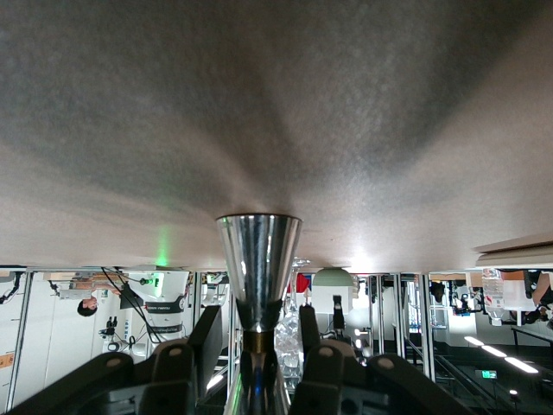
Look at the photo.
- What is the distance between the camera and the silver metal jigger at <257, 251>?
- Around 5.6 inches.
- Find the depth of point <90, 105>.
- Around 2.1 inches.
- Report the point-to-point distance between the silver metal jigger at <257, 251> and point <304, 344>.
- Around 1.6 inches.
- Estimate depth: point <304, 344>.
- Around 5.0 inches.
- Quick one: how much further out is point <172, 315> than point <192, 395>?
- Around 39.8 inches.
